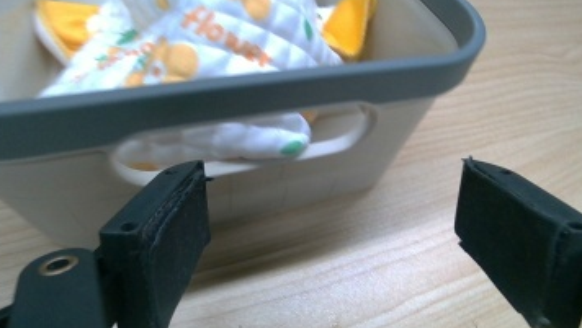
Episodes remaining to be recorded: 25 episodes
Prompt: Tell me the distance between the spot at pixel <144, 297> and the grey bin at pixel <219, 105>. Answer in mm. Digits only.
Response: 50

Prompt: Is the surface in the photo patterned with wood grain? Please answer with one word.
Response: Yes

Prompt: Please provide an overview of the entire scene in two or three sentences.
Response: A light-coloured container with a dark grey rim and a handle opening rests on a light wood-grain surface. Inside it are a white item printed with orange and green designs and some yellow material. Two black gripper jaws extend into view from the lower edges of the image.

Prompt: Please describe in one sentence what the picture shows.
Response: The picture shows a pale plastic bin with a dark grey rim, holding patterned fabric or packaging, on a wood-grain surface in front of a gripper's two dark jaws.

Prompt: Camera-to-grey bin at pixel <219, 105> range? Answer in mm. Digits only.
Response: 95

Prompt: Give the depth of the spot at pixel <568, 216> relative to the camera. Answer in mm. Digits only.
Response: 67

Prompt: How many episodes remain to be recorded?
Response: There are 25 episodes remaining to be recorded.

